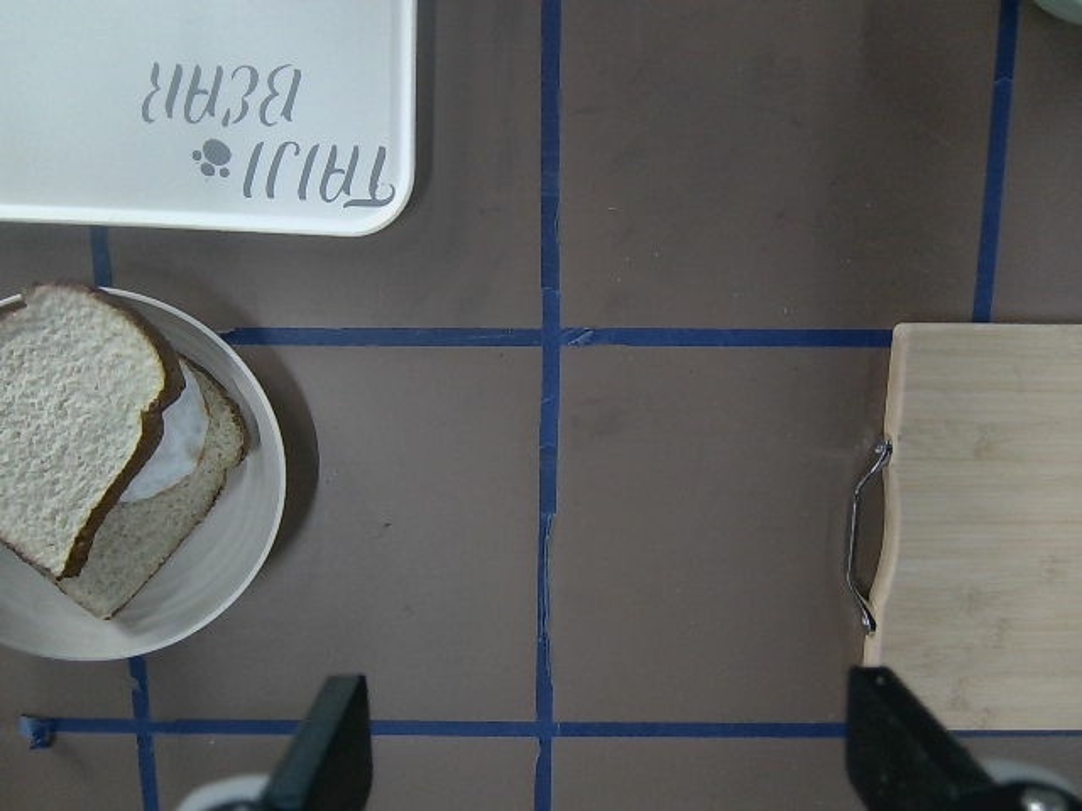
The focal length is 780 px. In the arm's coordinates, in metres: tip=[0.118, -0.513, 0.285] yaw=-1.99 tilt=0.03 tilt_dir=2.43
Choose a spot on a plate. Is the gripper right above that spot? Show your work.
Plate: at (220, 558)
Going straight down, the gripper lands at: (571, 447)
Offset right in the image ≈ -0.197 m
Offset up in the image ≈ -0.058 m
Image right, in the arm's axes = (cos(yaw), sin(yaw)) = (cos(-1.99), sin(-1.99)) = (-0.407, -0.913)
Image up, in the arm's axes = (-sin(yaw), cos(yaw)) = (0.913, -0.407)
Move = offset right × image right + offset up × image up = -0.197 × (-0.407, -0.913) + (-0.058) × (0.913, -0.407) = (0.027, 0.203) m
Target = tip + move = (0.118, -0.513) + (0.027, 0.203) = (0.145, -0.310) m
Length of the move = √(0.027² + 0.203²) = 0.205 m
Lined up (within 0.02 m)? 0.205 ≥ 0.02, so no
